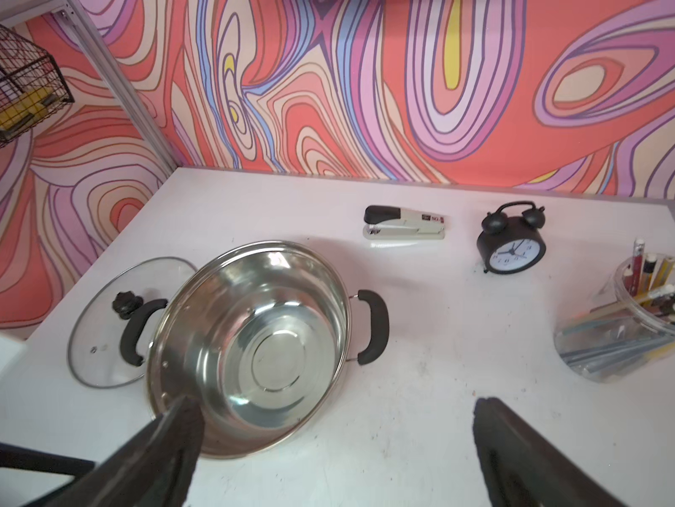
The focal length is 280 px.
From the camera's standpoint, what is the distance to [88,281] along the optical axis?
617mm

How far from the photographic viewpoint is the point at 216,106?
0.68 m

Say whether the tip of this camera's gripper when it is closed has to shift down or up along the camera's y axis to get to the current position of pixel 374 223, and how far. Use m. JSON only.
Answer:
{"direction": "up", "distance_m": 0.102}

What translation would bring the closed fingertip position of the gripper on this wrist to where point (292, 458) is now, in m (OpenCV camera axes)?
(-0.059, 0.196, 0.274)

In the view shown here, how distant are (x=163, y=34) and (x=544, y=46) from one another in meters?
0.71

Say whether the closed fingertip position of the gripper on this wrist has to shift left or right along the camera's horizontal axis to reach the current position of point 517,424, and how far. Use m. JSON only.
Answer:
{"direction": "right", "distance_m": 0.047}

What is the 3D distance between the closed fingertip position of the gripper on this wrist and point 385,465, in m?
0.32

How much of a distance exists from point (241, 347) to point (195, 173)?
543mm

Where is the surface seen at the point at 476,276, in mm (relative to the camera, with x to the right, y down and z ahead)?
(238, 36, 480)

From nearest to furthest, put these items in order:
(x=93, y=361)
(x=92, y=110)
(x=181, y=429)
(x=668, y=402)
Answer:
(x=181, y=429)
(x=668, y=402)
(x=93, y=361)
(x=92, y=110)

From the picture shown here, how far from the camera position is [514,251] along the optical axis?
1.400 feet

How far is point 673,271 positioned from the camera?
0.26 m

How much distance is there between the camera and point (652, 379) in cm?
35.5

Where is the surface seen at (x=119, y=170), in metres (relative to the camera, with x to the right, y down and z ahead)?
(-0.547, -0.194, 0.724)

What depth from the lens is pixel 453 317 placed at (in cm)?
44.5

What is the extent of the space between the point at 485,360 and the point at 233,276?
391 millimetres

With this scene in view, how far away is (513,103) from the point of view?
19.50 inches

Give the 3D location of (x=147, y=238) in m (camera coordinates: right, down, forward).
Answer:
(-0.444, -0.033, 0.672)

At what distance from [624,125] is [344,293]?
0.55 m

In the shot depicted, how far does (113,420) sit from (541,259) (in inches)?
28.78

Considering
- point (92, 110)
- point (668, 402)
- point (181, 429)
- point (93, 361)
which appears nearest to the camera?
point (181, 429)

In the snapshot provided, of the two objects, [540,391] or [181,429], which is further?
[540,391]

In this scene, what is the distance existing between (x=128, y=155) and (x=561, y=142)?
978 mm

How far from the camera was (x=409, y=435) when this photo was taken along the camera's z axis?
0.36 metres

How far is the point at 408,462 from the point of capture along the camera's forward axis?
34.7cm

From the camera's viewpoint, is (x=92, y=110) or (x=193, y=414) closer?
(x=193, y=414)
